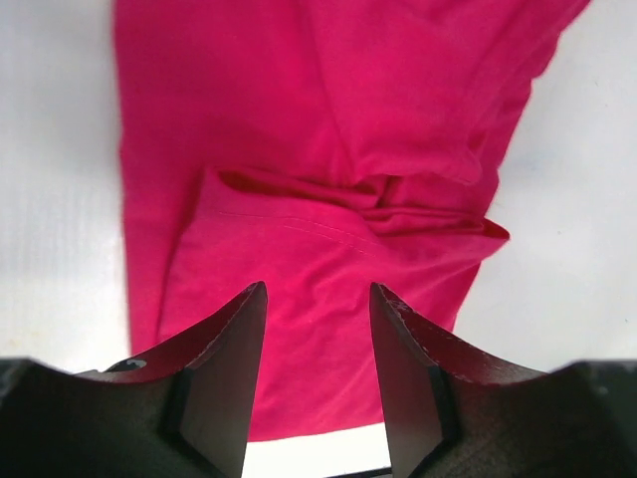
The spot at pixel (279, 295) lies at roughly 0.223 m from the camera.
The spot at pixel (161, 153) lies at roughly 0.173 m from the camera.
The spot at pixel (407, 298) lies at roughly 0.263 m from the camera.
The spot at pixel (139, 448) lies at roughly 0.055 m from the camera.
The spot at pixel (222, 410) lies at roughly 0.086 m from the camera.
